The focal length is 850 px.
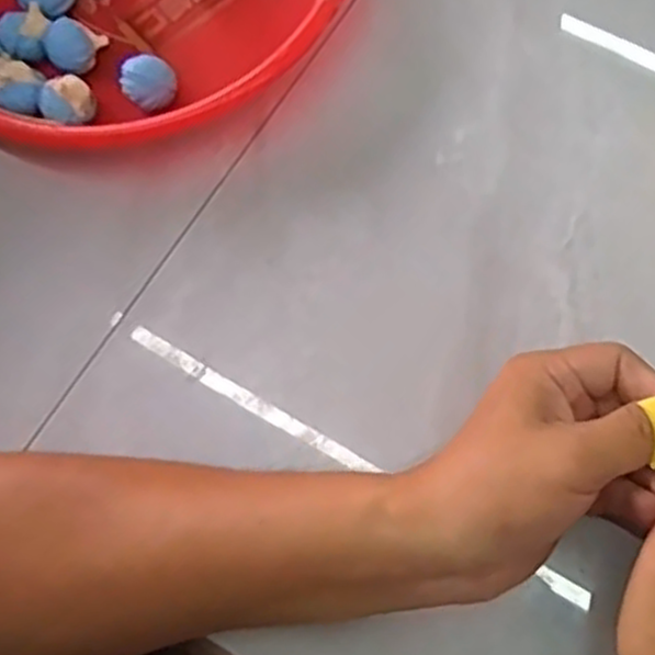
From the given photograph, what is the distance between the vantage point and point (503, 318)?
424mm

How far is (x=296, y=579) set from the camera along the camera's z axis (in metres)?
0.342

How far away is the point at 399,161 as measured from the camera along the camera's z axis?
460mm

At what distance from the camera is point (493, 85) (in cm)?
46.8

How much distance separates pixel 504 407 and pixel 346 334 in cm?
12.4

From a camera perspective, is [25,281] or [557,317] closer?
[557,317]

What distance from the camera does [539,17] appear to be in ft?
1.565

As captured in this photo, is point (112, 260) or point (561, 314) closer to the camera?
point (561, 314)

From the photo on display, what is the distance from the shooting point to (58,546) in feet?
1.154

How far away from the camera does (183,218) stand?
47.3cm

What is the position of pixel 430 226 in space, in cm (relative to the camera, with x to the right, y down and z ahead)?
(5.5, -5.3, 44.4)

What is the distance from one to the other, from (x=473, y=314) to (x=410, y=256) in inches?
1.79

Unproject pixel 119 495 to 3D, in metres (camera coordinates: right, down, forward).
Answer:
(-0.082, 0.068, 0.365)

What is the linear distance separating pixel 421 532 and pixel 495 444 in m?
0.044

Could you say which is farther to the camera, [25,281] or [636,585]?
[25,281]

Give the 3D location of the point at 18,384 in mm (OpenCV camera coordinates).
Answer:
(-153, 29, 467)

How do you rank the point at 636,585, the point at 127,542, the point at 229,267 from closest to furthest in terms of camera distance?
the point at 636,585, the point at 127,542, the point at 229,267

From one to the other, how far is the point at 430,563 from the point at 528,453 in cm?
5.8

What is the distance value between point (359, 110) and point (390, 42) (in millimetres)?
49

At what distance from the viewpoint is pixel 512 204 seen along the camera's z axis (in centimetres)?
43.9

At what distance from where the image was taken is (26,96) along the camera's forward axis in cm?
48.4

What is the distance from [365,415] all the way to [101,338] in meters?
0.142

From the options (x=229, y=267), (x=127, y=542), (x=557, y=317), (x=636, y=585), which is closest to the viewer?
(x=636, y=585)
